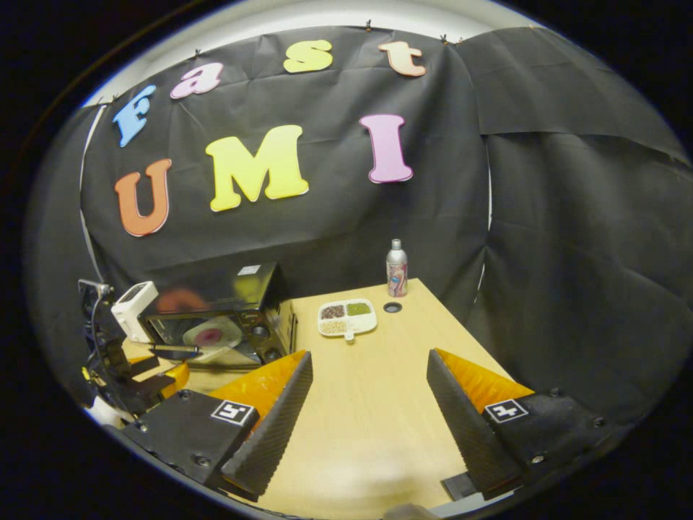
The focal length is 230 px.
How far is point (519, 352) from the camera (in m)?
0.71
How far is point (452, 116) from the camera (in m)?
0.64
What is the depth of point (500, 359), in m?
0.83
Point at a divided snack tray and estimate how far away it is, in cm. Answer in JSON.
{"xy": [346, 315], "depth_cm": 61.6}
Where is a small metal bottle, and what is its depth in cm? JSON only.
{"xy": [397, 261], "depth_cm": 65.6}
